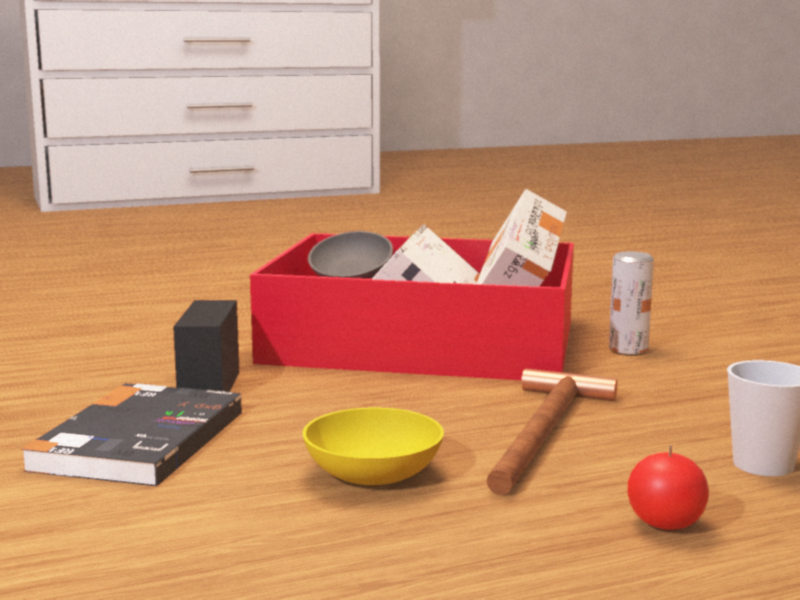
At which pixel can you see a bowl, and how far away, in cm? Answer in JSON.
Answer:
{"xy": [373, 441], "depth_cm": 111.7}

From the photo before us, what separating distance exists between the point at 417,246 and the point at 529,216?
0.518 ft

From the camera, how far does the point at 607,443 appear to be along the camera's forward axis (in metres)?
1.150

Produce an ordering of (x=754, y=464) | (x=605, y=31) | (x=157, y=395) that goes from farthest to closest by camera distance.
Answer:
(x=605, y=31)
(x=157, y=395)
(x=754, y=464)

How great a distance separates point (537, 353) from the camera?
1344 millimetres

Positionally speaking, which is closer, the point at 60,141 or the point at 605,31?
the point at 60,141

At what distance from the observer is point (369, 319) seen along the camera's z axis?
1.375m

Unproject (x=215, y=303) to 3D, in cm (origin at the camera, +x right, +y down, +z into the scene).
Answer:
(-22.8, 0.4, 134.3)

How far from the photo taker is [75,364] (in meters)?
1.419

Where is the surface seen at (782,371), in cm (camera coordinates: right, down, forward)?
(38.8, 7.3, 110.3)

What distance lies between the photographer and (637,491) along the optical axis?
0.937m

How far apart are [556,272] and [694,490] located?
2.364 feet

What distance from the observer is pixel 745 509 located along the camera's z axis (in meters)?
0.992

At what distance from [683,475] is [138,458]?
1.664 ft

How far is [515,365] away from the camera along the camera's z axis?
4.439 ft

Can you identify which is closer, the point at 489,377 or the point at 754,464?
the point at 754,464

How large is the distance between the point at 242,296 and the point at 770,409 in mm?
968

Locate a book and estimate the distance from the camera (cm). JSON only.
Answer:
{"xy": [133, 434], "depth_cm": 110.7}

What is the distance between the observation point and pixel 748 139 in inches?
172.29
